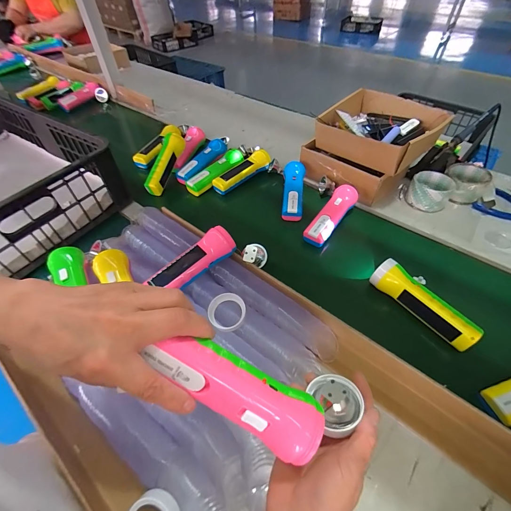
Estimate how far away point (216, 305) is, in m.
0.399
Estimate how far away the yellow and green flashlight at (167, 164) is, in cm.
67.1
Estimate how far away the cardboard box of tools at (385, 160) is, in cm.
64.5
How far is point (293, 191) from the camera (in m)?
0.608
